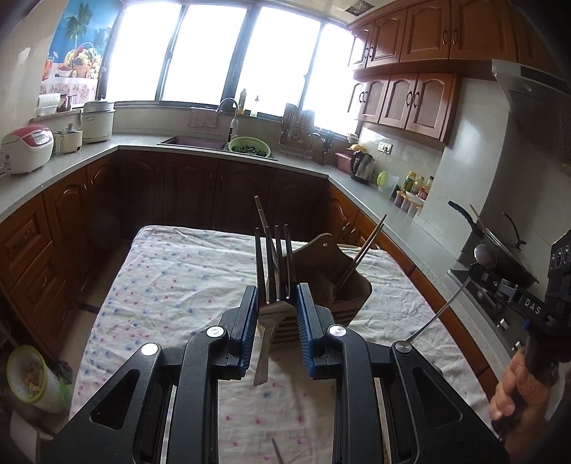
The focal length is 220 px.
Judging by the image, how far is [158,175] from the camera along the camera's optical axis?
123.3 centimetres

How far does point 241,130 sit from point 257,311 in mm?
1810

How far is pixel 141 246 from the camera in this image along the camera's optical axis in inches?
17.79

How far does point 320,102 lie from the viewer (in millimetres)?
1824

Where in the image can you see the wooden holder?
[339, 286]

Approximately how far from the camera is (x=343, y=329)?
8.0cm

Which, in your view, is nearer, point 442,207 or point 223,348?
point 223,348

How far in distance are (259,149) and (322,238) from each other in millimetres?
1408

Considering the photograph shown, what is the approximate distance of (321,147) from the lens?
1672 millimetres

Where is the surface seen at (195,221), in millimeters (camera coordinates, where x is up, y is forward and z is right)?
(88, 1452, -544)

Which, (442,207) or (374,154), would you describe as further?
(374,154)

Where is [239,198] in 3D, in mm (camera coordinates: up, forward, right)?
(232, 1414, -227)

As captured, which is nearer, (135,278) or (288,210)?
(135,278)

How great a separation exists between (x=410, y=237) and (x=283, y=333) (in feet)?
2.500

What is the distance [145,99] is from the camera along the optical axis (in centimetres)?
152.2

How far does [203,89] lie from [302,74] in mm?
926

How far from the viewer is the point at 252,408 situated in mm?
228

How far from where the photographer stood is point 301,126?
1.595m
